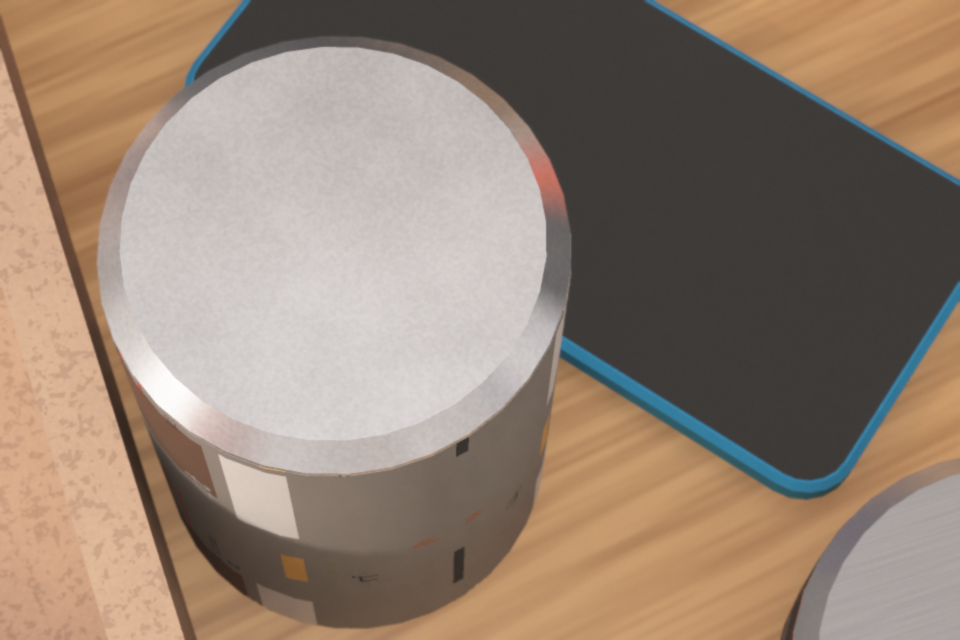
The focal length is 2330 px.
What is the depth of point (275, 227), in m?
0.361
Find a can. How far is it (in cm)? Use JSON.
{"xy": [341, 322], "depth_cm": 35.6}
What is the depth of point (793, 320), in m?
0.466
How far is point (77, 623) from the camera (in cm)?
44.7
